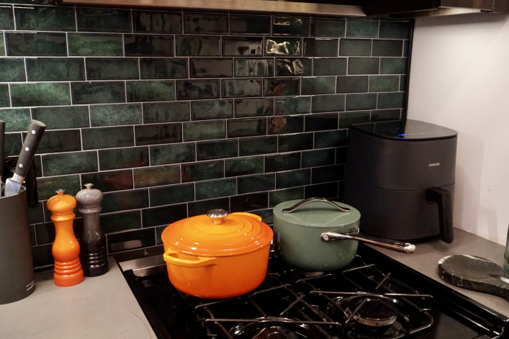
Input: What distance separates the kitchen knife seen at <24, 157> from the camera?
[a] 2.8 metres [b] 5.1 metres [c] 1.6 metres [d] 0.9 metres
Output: [c] 1.6 metres
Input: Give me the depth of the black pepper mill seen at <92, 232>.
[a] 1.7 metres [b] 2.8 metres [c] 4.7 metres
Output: [a] 1.7 metres
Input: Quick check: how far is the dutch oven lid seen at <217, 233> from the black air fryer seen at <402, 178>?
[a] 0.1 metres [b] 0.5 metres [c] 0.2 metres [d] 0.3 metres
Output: [b] 0.5 metres
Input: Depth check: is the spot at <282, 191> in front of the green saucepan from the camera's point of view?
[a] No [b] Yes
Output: [a] No
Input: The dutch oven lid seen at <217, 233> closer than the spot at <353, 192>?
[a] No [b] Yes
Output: [b] Yes
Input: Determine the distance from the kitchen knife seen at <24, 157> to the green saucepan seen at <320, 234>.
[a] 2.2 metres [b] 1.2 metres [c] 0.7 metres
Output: [c] 0.7 metres
